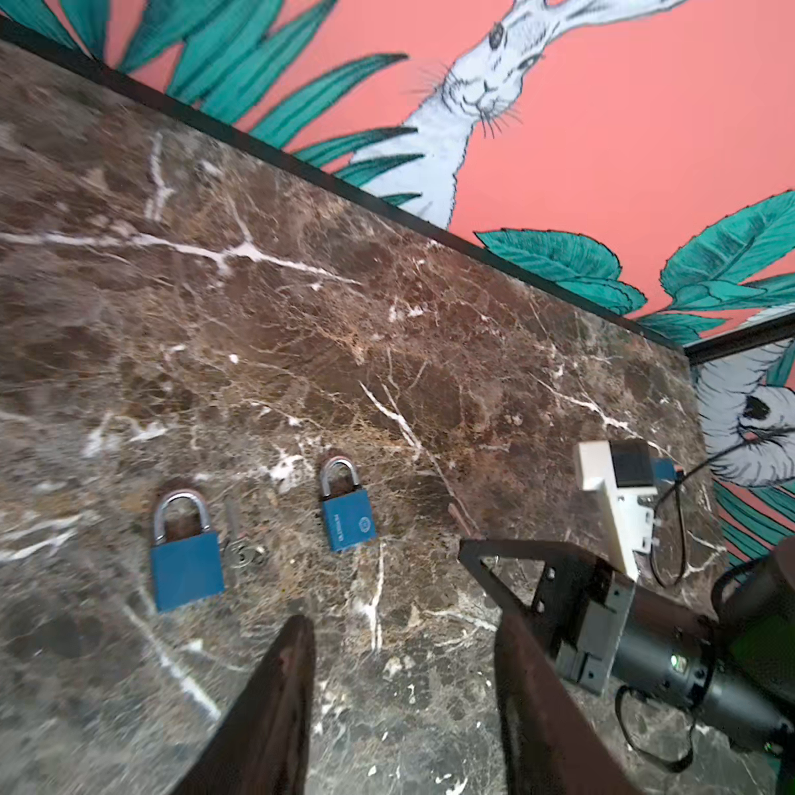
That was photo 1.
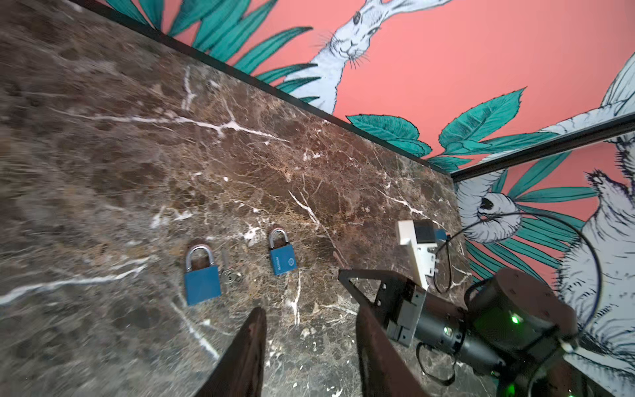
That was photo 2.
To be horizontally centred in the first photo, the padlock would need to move right.
